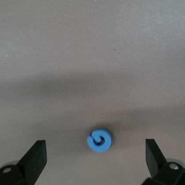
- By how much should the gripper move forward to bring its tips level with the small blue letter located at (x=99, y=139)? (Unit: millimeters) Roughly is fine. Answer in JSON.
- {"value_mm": 60}
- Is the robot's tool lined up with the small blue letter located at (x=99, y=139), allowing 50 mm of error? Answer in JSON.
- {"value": true}
